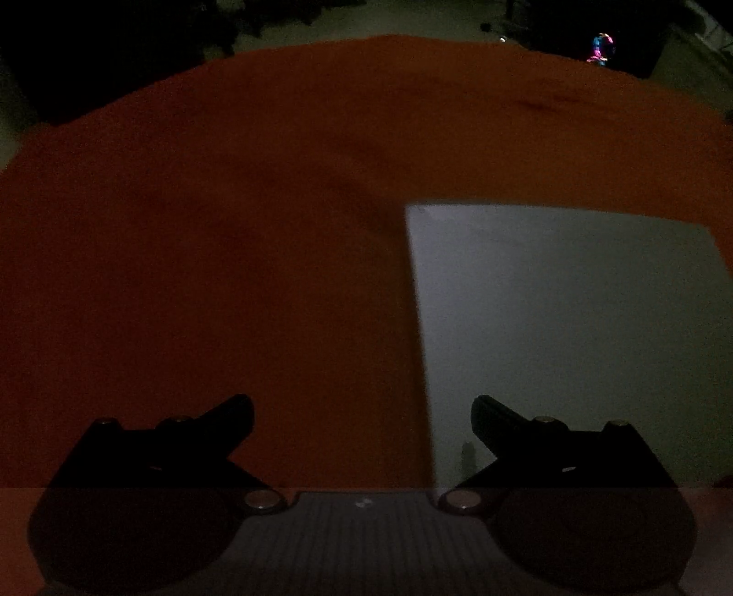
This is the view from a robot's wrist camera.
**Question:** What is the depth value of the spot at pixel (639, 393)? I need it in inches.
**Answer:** about 7.5 inches

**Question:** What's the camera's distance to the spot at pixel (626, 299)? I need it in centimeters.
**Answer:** about 21.5 centimeters

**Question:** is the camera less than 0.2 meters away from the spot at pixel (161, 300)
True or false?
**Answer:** false

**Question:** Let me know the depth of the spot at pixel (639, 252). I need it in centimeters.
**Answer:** about 23.1 centimeters

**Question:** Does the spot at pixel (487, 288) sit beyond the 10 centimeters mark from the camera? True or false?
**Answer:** true

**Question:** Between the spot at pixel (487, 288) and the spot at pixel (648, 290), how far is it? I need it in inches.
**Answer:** about 6.1 inches

